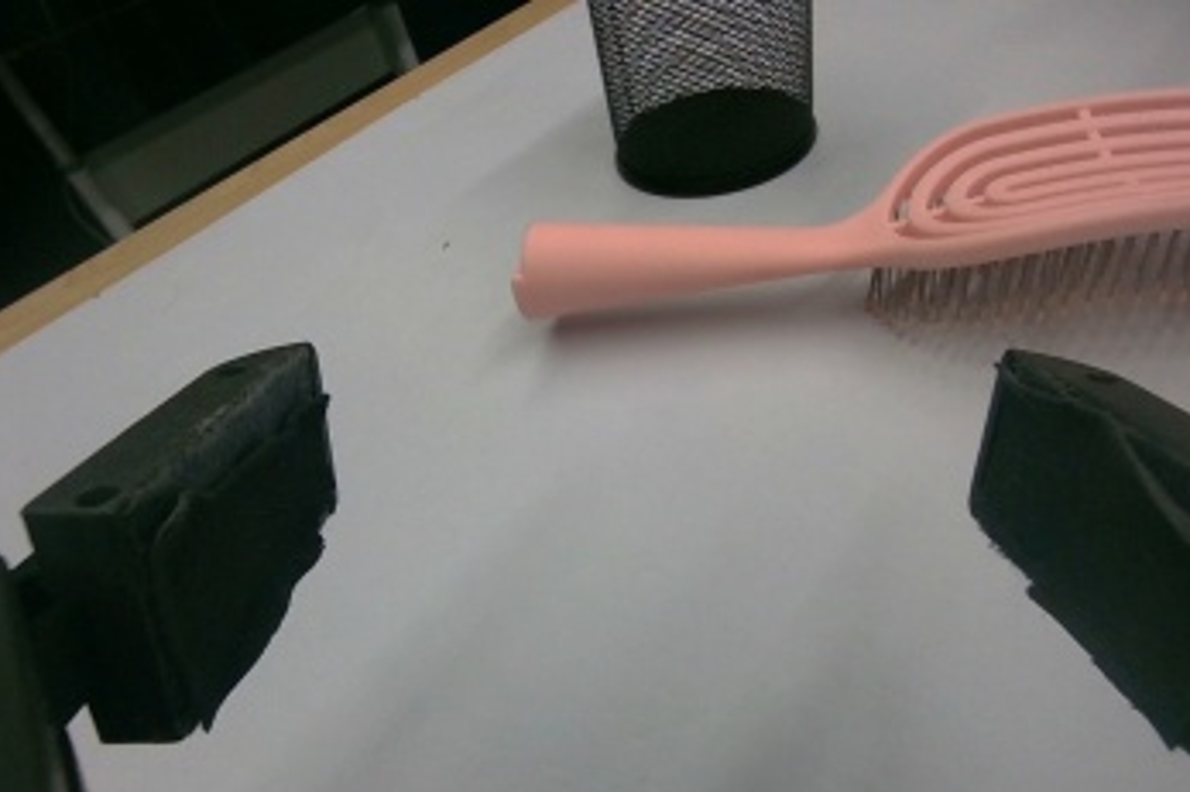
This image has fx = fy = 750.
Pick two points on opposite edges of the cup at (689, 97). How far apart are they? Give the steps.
Physical span: about 7.7 cm
Edge pixels: (608, 97), (811, 97)
Span in the image = 811 - 608 = 203 px
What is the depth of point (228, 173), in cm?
159.8
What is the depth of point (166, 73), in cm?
154.6
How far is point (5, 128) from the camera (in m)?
1.268
